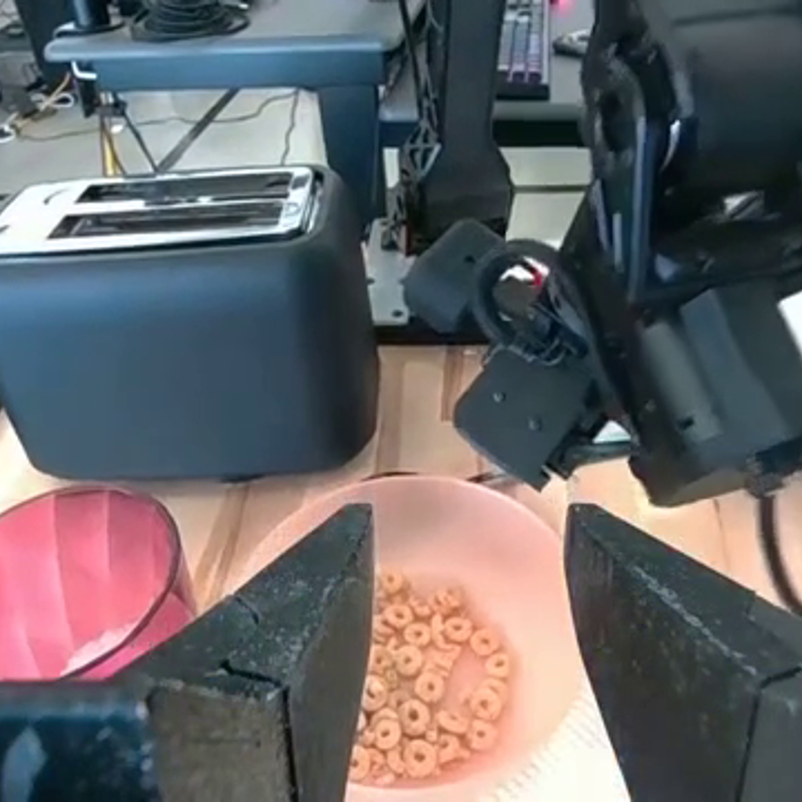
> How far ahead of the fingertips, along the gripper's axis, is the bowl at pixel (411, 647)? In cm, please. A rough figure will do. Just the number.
22
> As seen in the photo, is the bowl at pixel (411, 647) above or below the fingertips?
below
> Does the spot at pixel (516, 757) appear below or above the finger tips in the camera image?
below
